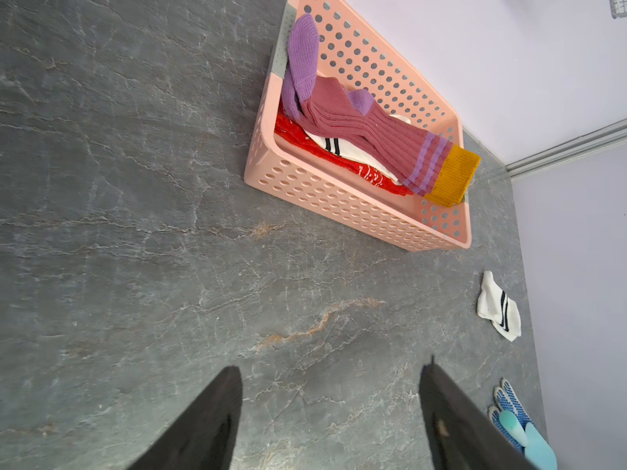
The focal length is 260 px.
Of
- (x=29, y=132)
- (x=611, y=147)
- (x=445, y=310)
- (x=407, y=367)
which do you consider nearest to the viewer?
(x=29, y=132)

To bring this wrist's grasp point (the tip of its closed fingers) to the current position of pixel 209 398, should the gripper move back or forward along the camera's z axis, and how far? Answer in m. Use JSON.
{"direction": "back", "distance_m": 0.018}

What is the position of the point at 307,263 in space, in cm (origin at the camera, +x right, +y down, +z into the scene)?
(-0.6, 2.9, 29.2)

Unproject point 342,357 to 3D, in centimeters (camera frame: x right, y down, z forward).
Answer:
(3.3, 12.6, 29.1)

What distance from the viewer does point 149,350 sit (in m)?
0.201

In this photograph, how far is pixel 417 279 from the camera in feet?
1.287

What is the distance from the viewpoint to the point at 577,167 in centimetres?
62.1

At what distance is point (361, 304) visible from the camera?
32.1cm

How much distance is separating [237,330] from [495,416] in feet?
1.493

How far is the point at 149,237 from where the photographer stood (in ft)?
0.709

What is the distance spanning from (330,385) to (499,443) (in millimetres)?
239

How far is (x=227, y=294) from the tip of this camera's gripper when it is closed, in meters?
0.165

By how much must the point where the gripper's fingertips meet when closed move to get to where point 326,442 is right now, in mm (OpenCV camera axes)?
(8, 141, 165)

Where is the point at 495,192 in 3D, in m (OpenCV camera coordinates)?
(0.450, -0.098, 0.630)

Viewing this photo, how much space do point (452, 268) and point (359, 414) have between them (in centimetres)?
28.4

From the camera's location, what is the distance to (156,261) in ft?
0.706

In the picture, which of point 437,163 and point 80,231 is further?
point 437,163

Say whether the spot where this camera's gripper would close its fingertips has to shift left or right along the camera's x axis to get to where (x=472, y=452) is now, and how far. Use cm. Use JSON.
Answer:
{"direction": "right", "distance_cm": 3.4}

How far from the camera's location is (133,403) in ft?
0.626

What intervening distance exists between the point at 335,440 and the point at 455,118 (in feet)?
1.411

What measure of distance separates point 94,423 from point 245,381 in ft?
0.327

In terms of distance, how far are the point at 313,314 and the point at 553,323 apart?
62.9cm

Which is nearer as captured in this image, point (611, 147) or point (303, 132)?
point (303, 132)

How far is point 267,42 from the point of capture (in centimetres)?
32.5

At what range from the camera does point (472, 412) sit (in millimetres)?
70

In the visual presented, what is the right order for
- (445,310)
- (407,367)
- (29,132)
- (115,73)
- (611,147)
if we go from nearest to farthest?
(29,132)
(115,73)
(407,367)
(445,310)
(611,147)

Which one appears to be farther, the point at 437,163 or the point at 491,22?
the point at 491,22
